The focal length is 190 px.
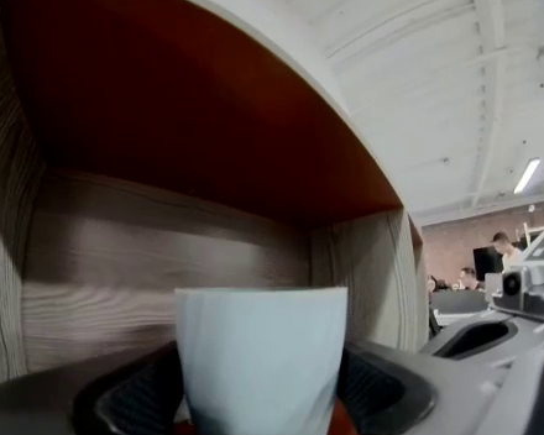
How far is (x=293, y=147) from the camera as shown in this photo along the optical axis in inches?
4.47

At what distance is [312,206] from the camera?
0.640 feet

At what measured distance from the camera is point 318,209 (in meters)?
0.20

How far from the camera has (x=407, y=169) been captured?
2.75m

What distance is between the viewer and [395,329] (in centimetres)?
15.3

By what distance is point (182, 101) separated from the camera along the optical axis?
0.08m

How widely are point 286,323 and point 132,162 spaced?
0.444ft

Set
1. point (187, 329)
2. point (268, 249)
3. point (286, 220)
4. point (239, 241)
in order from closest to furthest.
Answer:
point (187, 329) → point (239, 241) → point (268, 249) → point (286, 220)

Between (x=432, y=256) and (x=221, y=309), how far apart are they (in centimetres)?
549.6

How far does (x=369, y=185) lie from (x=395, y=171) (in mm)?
3370

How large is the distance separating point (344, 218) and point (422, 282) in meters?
0.29

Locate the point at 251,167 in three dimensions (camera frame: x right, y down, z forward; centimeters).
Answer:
(-1.4, -3.5, 13.1)

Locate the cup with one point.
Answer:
(256,361)

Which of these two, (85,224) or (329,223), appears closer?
(85,224)

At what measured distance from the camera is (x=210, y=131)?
97 millimetres

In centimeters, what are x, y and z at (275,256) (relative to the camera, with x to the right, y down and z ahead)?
(0.4, 4.5, 21.1)

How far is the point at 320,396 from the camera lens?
0.05 metres

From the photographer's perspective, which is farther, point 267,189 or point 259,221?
point 259,221
